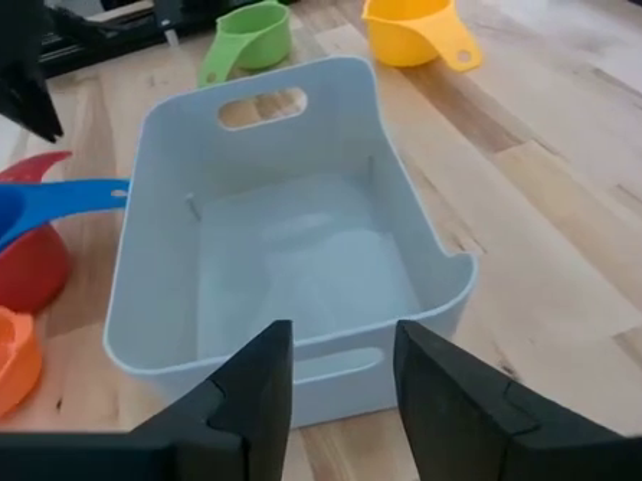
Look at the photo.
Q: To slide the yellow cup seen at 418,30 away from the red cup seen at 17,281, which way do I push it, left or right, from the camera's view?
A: Right
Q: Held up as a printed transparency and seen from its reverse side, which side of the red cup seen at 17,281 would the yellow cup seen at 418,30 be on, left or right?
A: Left
